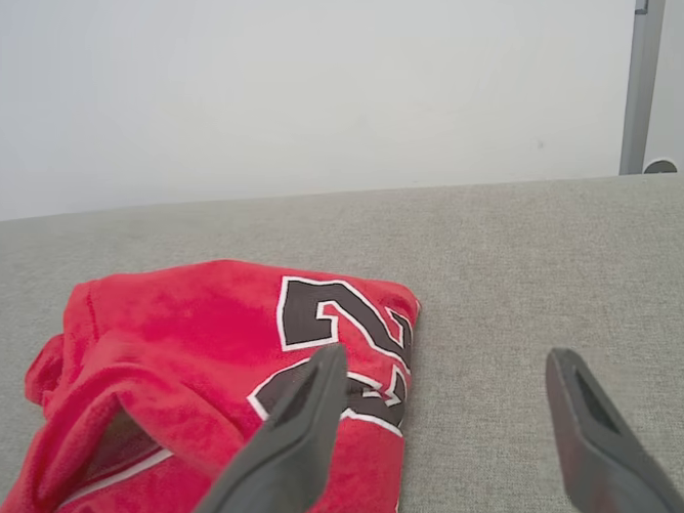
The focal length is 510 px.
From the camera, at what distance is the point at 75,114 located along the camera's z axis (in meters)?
0.777

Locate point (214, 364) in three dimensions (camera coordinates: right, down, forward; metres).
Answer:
(-0.058, 0.050, 0.247)

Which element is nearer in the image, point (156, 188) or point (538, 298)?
point (538, 298)

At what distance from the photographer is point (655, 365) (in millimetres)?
241

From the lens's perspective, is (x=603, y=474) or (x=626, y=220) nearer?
(x=603, y=474)

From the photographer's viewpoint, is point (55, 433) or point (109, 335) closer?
point (55, 433)

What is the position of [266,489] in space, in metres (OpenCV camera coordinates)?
(-0.011, 0.034, 0.075)

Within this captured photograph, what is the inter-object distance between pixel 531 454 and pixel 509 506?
27mm

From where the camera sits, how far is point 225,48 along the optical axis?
667 millimetres

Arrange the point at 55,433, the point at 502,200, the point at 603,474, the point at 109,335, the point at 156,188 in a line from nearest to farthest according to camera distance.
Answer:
1. the point at 603,474
2. the point at 55,433
3. the point at 109,335
4. the point at 502,200
5. the point at 156,188

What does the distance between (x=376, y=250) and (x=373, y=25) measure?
13.52 inches

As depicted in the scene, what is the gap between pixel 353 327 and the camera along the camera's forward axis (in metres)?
0.247

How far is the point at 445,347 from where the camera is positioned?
0.289 meters

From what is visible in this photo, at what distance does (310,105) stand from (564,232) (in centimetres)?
42.2

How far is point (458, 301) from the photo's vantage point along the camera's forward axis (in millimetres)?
317

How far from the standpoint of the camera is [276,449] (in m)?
0.081

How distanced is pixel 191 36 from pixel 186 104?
9.1 centimetres

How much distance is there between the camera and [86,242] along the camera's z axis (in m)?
0.529

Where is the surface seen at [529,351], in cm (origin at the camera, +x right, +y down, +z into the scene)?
(10.5, 5.4, 27.1)

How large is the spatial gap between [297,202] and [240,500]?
1.442ft

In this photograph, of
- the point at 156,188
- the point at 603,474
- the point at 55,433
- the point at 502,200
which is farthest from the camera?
the point at 156,188

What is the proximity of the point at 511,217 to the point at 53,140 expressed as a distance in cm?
70.2

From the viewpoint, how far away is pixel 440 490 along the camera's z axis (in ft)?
0.736
